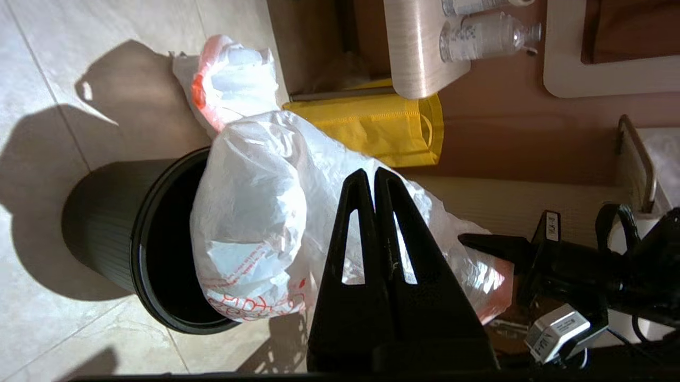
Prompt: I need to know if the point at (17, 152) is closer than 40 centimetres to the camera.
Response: no

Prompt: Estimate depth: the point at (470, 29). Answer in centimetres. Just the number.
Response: 68.4

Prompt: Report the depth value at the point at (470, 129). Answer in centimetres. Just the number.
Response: 102.3

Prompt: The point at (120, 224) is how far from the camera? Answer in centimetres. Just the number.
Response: 41.7

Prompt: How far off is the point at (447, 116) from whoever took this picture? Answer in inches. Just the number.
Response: 40.9

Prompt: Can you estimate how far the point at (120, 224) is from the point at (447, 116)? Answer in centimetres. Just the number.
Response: 90.4

